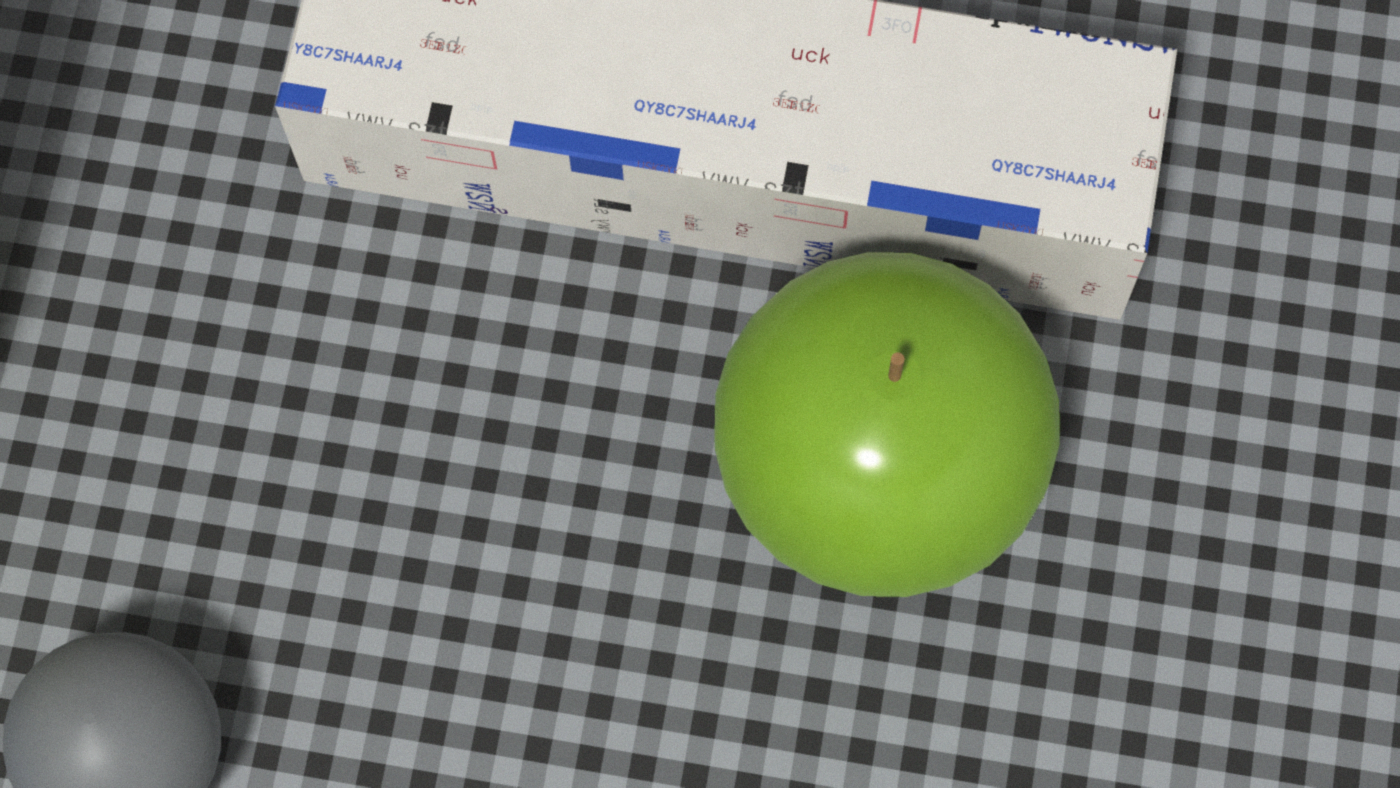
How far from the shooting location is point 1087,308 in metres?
0.60

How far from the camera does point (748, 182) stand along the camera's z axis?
569 mm

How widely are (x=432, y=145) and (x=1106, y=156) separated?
0.14m

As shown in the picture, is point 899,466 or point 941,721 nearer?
point 899,466

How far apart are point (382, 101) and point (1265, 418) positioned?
0.654 ft

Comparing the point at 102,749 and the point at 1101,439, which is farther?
the point at 1101,439

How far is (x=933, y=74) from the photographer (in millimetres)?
576

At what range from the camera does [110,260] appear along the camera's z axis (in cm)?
61.1

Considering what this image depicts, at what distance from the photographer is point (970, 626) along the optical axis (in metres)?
0.58

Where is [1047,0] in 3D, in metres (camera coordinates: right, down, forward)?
(0.078, -0.089, 0.627)

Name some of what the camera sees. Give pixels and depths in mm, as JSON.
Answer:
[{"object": "ball", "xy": [112, 718], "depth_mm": 537}]

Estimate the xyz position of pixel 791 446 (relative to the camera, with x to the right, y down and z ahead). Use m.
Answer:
(0.018, 0.010, 0.536)

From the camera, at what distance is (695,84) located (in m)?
0.58

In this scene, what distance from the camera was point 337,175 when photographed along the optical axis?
60.8 cm

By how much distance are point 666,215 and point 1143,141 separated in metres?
0.10

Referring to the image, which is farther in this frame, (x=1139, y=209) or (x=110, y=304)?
(x=110, y=304)

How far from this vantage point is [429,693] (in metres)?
0.58

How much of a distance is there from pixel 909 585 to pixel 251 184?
177 mm
